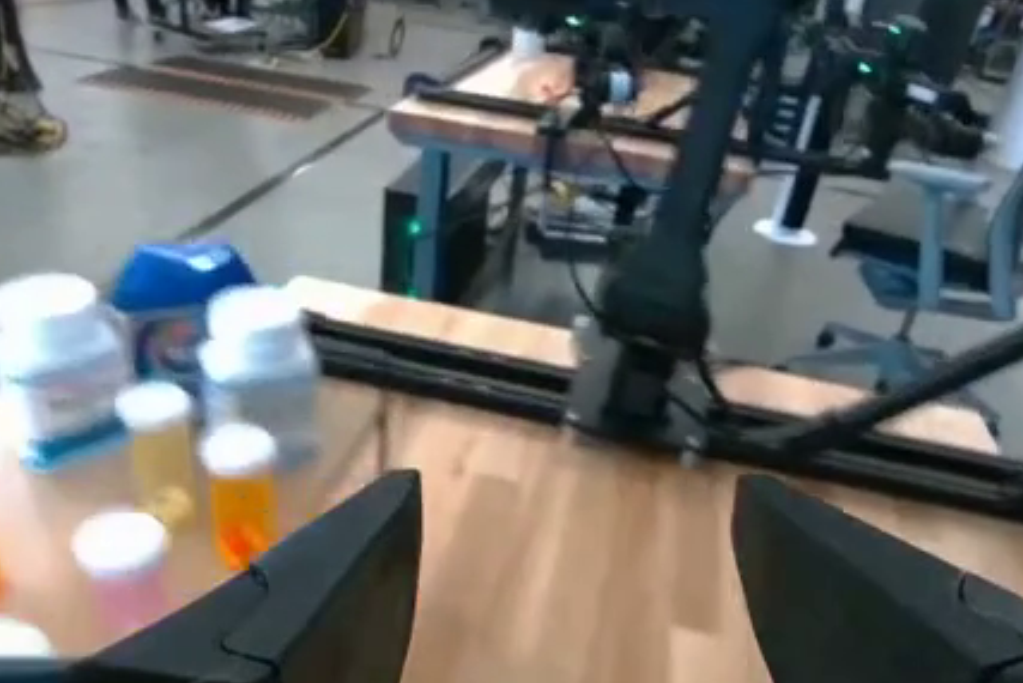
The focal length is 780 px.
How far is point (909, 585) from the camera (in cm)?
7.1
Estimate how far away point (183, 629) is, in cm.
6.3
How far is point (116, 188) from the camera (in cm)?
325.0
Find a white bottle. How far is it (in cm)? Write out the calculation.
Location: (259, 360)
Opposite edges: (204, 378), (317, 378)
Apparent span = 317 - 204 = 113 px
Physical span ≈ 5.1 cm
Depth = focal length × physical span / apparent span = 780 × 5.1 / 113 = 35.2 cm
